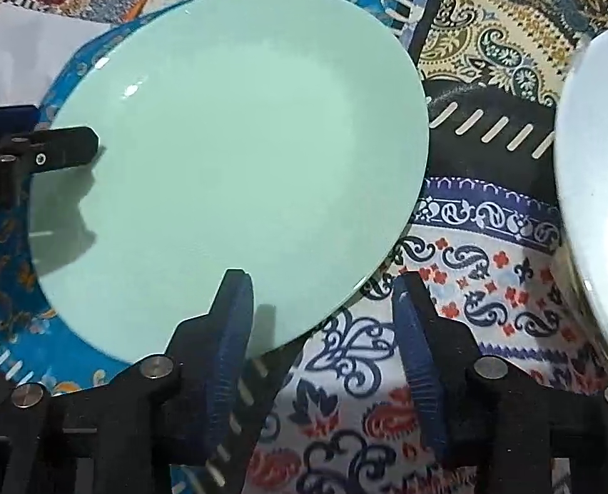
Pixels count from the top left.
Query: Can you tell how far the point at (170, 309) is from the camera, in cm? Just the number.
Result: 14.9
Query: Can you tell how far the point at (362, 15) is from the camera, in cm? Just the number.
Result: 16.7
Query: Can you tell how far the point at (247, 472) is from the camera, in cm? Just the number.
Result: 12.1
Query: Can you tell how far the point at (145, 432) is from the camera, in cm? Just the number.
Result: 6.5
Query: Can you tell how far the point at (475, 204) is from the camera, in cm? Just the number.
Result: 13.3
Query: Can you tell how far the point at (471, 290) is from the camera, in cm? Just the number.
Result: 12.4
